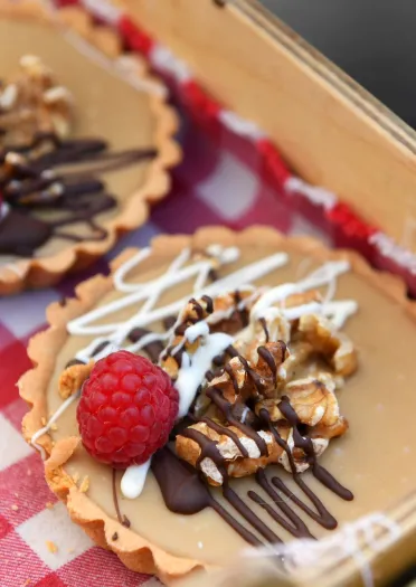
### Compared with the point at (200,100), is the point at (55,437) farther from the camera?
no

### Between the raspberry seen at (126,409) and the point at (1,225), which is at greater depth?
the point at (1,225)

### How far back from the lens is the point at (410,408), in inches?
11.2 in

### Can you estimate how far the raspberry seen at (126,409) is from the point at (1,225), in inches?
3.1 in

